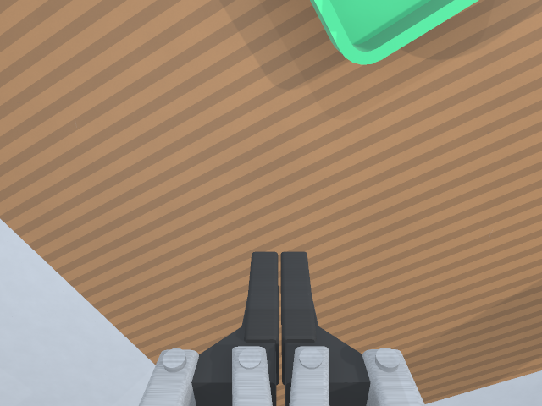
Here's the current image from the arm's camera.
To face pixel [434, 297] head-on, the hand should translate 12.5cm right and 14.3cm down.
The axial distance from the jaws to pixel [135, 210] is 13.6cm.
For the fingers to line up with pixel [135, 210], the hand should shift 9.8cm left.
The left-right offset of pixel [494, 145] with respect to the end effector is 13.5cm right.
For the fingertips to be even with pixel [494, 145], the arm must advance 13.8cm.
